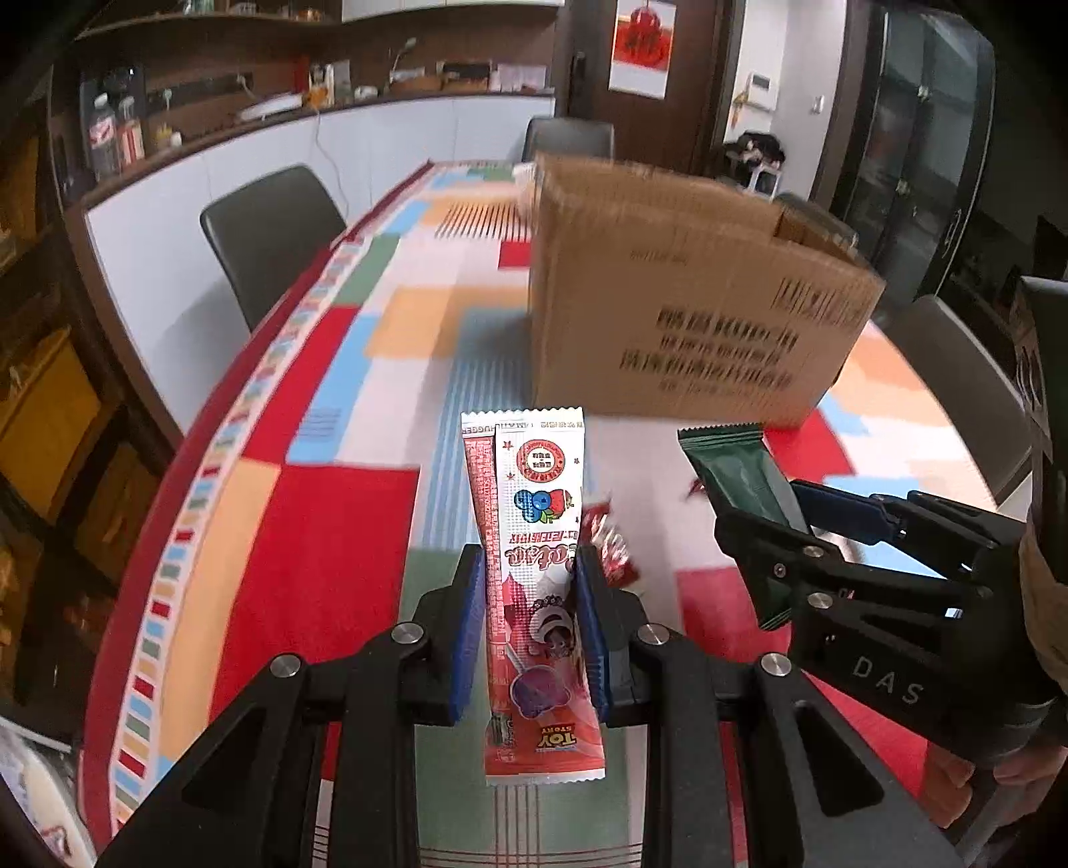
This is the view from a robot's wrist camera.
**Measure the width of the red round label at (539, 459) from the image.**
~0.5 inches

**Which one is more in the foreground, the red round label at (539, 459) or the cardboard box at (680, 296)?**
the red round label

